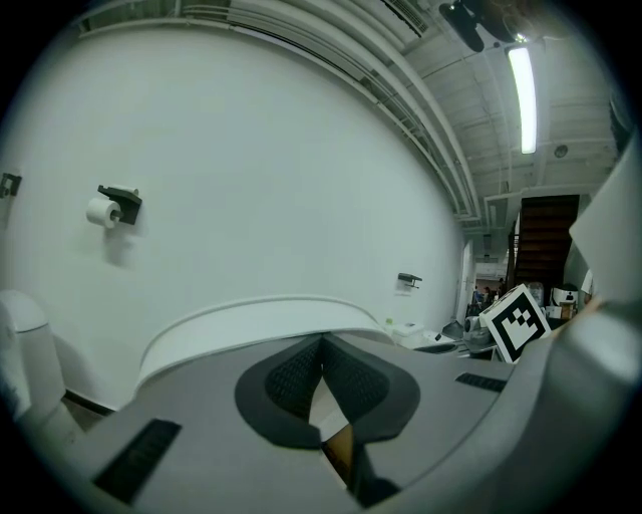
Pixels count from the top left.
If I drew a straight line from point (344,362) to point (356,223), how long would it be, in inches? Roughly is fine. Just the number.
34
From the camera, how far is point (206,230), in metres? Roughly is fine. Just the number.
0.48
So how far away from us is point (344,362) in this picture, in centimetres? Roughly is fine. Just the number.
7
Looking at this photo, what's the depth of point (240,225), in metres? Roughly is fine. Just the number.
0.54
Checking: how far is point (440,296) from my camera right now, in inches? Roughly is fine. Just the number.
71
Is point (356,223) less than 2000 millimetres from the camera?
Yes
